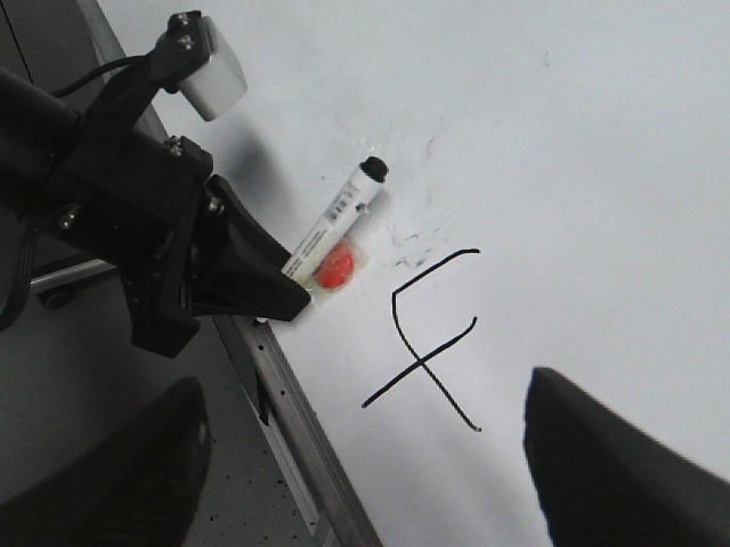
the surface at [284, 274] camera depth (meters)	0.308
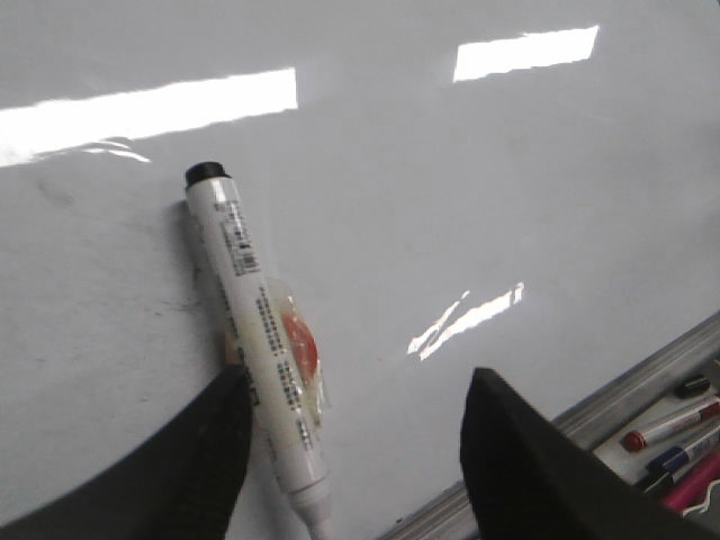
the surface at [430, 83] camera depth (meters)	0.267
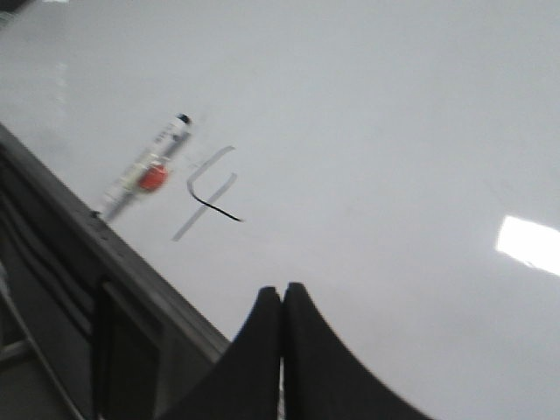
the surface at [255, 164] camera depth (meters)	0.385
